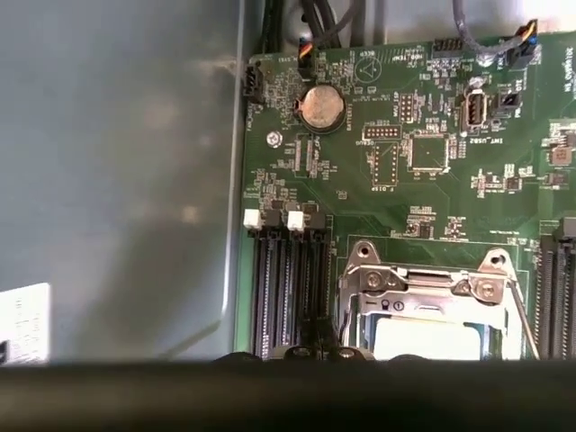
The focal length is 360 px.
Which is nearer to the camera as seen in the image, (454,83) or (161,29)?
(161,29)

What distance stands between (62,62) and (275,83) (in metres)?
0.11

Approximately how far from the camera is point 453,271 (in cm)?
15.2

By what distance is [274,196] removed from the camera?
6.93 inches

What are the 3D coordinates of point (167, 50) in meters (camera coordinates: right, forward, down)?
(-0.042, 0.123, -0.059)

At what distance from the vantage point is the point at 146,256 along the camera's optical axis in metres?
0.12

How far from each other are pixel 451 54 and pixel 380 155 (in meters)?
0.05

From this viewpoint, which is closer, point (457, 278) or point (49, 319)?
point (49, 319)

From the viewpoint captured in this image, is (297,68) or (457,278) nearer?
(457,278)

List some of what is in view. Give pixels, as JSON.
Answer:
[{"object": "thin wire locking lever", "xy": [522, 310]}]

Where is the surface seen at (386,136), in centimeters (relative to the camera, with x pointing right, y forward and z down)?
(4.5, 16.3, -3.8)

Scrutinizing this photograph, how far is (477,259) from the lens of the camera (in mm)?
152

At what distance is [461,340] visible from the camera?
0.15 m

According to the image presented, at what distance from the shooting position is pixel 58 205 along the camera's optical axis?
0.08 meters

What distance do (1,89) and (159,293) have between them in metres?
0.08

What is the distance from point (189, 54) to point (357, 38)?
0.09m

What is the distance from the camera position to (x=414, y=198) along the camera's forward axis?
159 mm

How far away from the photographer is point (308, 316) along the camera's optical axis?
166 millimetres
